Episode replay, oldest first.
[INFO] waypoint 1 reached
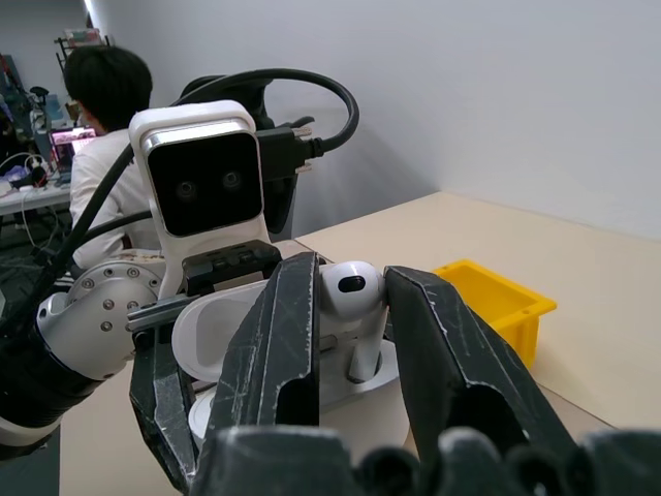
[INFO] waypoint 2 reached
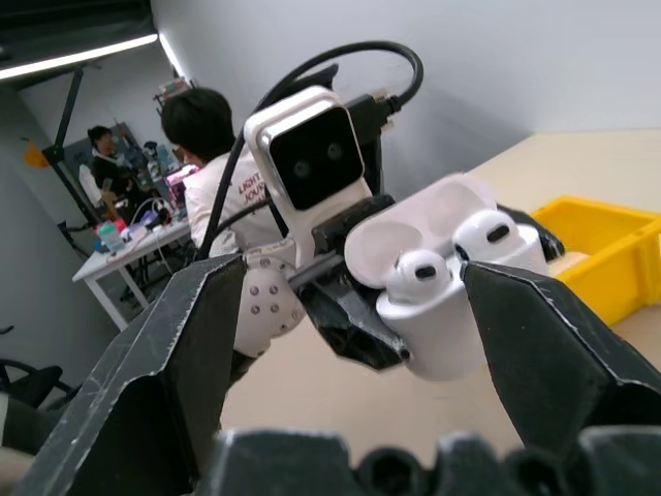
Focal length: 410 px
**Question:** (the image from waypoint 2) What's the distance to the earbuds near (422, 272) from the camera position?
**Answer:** approx. 0.115 metres

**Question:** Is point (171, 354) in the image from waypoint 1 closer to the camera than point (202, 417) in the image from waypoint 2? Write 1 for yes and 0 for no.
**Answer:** 0

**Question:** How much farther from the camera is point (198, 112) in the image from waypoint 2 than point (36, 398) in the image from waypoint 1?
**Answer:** 0.885 metres

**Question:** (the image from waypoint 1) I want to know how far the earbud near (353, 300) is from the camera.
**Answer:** approx. 0.096 metres

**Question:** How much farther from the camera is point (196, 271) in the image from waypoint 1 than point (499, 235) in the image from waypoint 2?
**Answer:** 0.023 metres

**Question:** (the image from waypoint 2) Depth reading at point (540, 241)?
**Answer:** approx. 0.127 metres

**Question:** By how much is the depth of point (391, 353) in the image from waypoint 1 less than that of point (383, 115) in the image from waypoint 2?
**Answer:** 0.093 metres

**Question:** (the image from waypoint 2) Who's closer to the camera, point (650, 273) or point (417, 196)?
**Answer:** point (417, 196)

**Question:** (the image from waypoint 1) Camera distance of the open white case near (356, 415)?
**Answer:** approx. 0.108 metres

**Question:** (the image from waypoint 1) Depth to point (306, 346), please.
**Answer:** approx. 0.062 metres

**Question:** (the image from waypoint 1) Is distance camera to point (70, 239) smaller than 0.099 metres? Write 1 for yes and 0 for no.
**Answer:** 0

